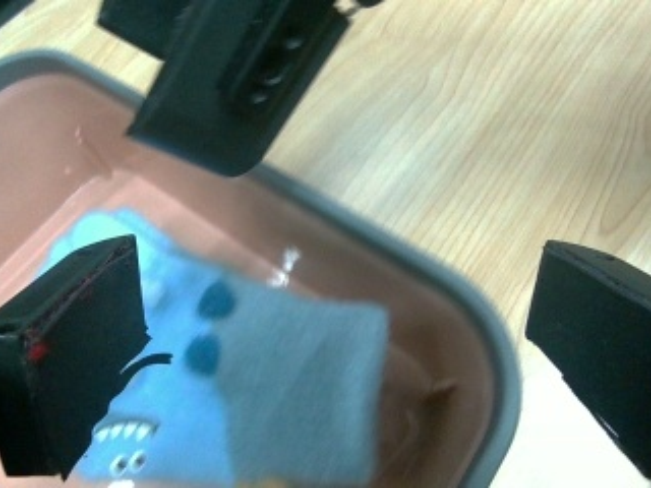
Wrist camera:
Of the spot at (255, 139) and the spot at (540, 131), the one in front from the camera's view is the spot at (255, 139).
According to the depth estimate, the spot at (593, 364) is eighty-one millimetres from the camera.
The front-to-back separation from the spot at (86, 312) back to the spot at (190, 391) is seventy-four millimetres.
